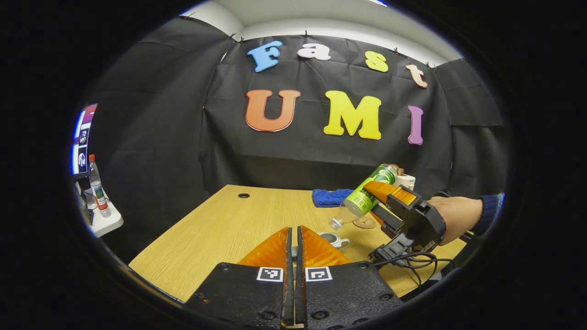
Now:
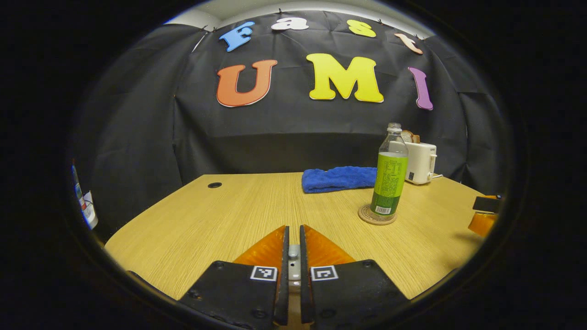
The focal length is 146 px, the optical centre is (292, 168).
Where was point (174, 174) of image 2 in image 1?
[198, 182]
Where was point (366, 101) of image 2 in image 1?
[367, 138]
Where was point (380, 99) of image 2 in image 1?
[378, 136]
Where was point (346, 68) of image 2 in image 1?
[355, 107]
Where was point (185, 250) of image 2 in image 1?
[249, 243]
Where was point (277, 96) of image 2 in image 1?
[298, 127]
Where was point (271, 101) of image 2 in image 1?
[293, 130]
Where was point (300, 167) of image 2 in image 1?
[310, 187]
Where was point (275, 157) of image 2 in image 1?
[291, 177]
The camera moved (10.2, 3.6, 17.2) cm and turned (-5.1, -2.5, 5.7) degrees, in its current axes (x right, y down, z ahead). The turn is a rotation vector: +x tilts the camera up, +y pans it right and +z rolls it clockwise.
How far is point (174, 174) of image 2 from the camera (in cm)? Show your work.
Match in image 1: (198, 182)
Lens distortion: too large to triangulate
Depth ≈ 59.5 cm
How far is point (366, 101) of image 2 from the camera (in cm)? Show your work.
Match in image 1: (367, 138)
Lens distortion: too large to triangulate
Depth ≈ 52.5 cm
